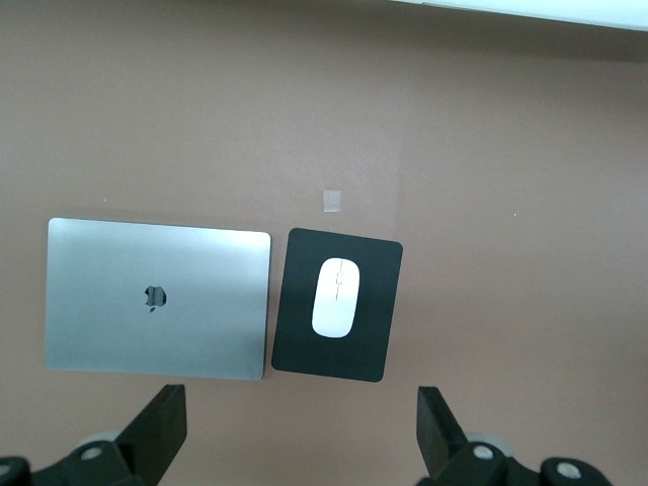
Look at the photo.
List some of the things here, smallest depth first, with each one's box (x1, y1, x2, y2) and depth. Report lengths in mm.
silver laptop: [46, 218, 270, 380]; 538 mm
white computer mouse: [312, 258, 359, 338]; 563 mm
black mouse pad: [272, 229, 402, 382]; 569 mm

